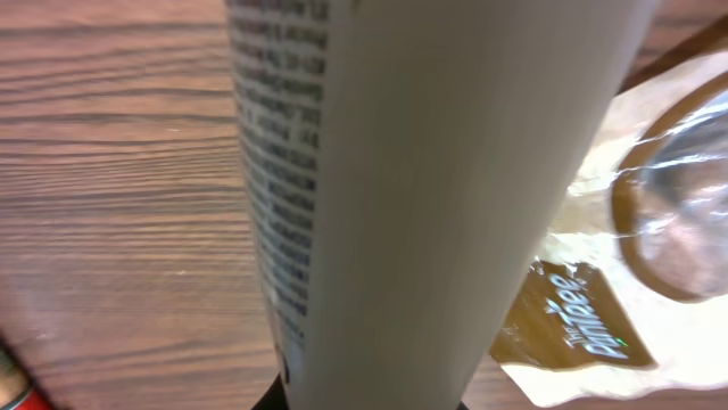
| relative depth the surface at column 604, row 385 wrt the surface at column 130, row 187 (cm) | 4 |
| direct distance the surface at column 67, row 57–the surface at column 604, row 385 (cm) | 29 |
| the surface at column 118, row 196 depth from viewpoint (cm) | 16 |
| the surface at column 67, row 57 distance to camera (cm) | 13 |
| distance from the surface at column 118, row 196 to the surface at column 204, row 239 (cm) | 4 |
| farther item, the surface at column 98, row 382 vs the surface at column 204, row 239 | surface at column 98, row 382 |
